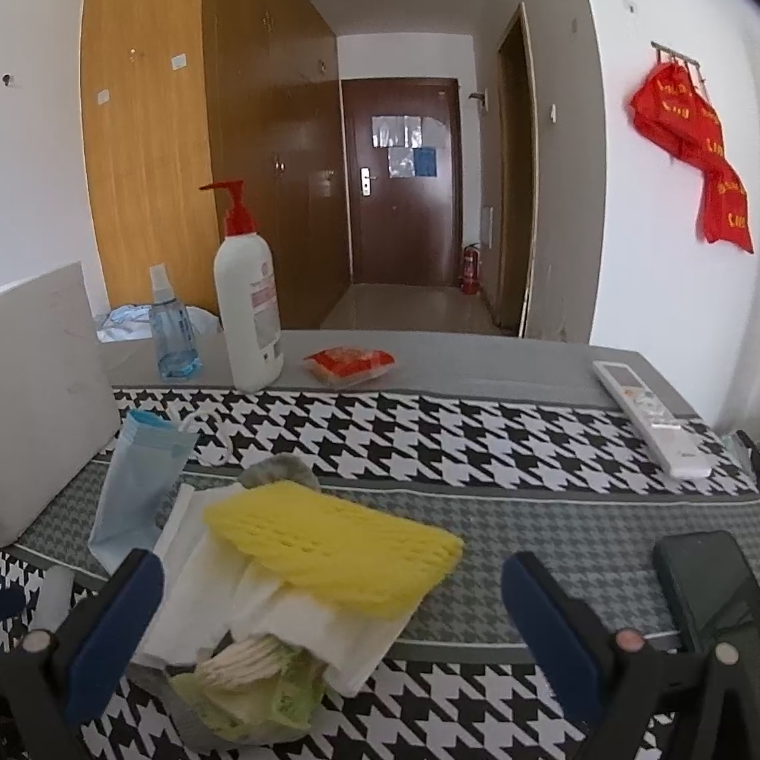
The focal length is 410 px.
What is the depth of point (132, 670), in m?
0.148
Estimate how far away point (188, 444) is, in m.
0.207
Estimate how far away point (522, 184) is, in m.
2.016
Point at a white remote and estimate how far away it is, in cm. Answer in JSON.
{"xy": [652, 416], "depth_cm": 27.6}
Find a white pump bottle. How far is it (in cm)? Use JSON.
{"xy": [249, 315], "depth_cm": 34.8}
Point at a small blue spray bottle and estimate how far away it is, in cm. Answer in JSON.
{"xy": [172, 335], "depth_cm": 40.8}
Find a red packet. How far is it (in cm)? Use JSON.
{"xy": [348, 363], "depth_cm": 37.5}
